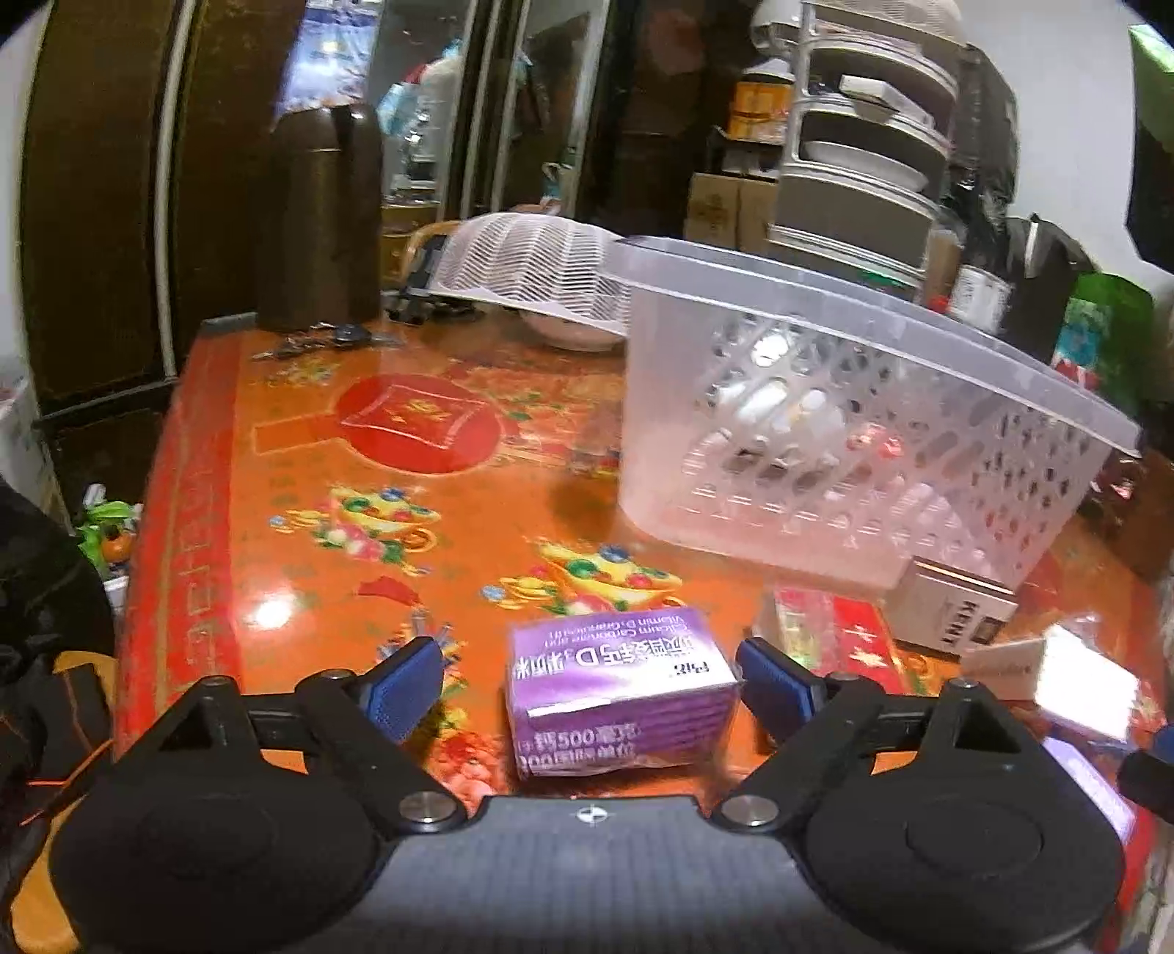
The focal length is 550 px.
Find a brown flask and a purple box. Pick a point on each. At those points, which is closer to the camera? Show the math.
Brown flask: at (323, 212), depth: about 44.5 cm
Purple box: at (621, 694), depth: about 12.1 cm
Depths: 12.1 < 44.5
Closer to the camera: purple box
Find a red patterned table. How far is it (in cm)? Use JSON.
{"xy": [309, 513], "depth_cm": 23.7}
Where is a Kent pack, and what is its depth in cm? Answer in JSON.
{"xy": [954, 606], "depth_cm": 19.3}
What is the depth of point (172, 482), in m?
0.242
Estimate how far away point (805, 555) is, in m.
0.242
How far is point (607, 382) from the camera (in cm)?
44.3
